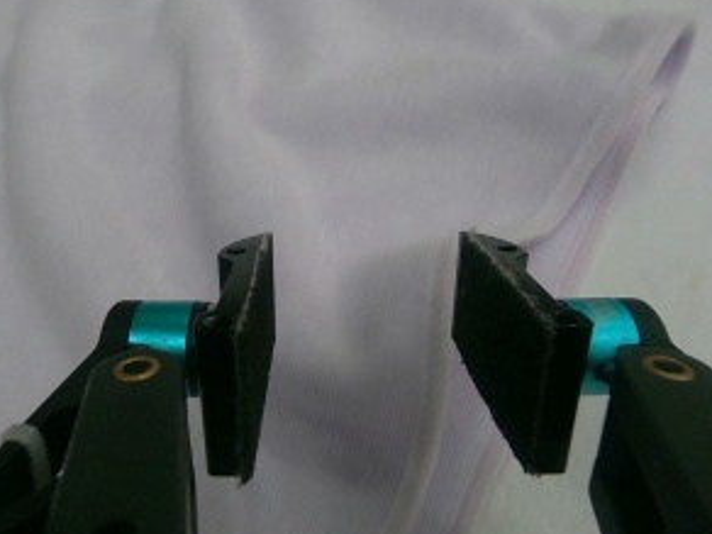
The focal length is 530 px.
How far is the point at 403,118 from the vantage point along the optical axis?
0.658 feet

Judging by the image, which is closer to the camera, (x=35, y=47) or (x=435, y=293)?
(x=435, y=293)

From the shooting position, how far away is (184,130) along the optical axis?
0.203 m

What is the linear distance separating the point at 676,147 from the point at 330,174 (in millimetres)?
117

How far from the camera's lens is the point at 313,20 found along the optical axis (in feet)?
0.791

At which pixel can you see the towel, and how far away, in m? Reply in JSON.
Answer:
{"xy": [159, 125], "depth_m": 0.206}

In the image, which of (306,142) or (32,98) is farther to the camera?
(32,98)

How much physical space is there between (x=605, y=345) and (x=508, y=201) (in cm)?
10.4

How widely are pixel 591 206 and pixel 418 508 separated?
0.352ft

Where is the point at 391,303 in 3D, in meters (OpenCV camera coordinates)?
(0.010, 0.010, 0.151)

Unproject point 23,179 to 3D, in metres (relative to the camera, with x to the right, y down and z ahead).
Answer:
(-0.128, -0.034, 0.193)

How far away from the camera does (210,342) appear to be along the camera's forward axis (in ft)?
0.231

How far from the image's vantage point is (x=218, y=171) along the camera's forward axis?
0.190 metres

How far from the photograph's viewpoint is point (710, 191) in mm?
175

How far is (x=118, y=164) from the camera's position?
0.639ft

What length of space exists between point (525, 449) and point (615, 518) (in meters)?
0.013

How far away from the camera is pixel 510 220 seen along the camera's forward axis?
17.1 cm
